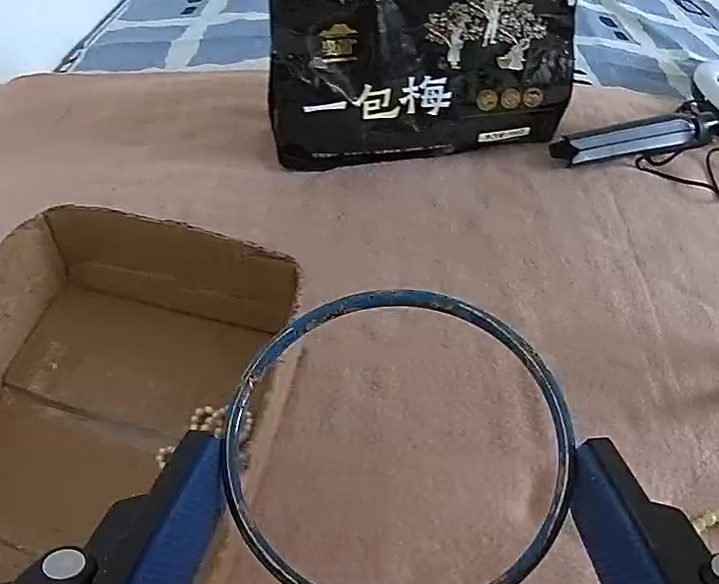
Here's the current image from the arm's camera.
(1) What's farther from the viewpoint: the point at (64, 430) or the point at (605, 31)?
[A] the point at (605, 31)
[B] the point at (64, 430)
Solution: [A] the point at (605, 31)
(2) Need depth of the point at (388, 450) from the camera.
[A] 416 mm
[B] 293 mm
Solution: [B] 293 mm
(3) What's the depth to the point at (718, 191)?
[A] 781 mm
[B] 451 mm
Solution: [B] 451 mm
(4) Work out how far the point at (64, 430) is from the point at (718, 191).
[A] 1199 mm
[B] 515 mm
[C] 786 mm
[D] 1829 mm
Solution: [B] 515 mm
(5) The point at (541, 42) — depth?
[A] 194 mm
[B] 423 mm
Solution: [B] 423 mm
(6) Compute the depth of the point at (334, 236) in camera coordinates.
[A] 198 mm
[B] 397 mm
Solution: [B] 397 mm
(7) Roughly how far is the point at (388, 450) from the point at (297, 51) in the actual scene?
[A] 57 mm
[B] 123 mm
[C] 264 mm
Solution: [C] 264 mm
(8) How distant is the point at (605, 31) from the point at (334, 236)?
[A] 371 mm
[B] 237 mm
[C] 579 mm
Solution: [C] 579 mm
